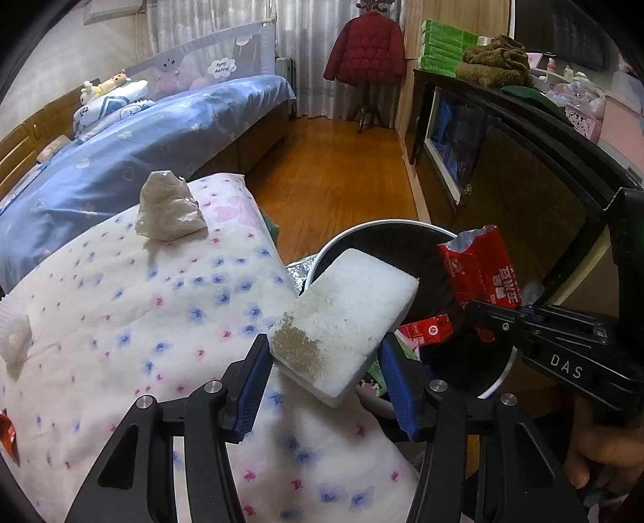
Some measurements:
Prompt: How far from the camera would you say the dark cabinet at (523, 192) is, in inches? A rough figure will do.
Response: 10 in

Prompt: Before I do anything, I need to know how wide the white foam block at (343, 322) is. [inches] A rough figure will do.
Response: 2 in

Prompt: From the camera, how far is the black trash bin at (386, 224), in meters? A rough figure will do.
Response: 0.25 m

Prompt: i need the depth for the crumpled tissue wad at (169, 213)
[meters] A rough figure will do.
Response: 0.19 m

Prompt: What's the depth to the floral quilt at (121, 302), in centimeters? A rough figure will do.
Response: 16 cm

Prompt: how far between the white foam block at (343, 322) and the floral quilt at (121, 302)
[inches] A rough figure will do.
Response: 7 in

